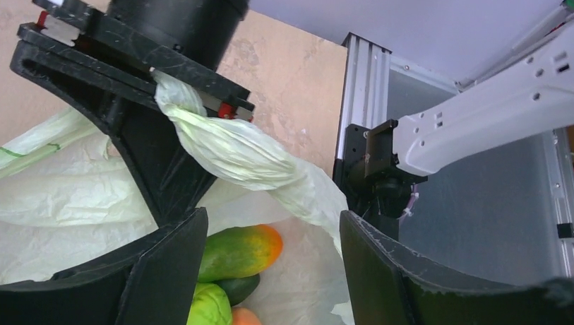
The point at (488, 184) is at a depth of 59.6 centimeters.
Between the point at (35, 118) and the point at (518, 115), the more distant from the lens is the point at (35, 118).
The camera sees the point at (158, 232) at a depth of 10.7 centimeters.
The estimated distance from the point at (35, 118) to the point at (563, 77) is 55.3 centimeters.
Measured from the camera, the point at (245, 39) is 53.0 centimeters away.
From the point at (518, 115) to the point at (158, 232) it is 27.9 centimeters.
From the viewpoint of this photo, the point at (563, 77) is 21.6 centimeters away.
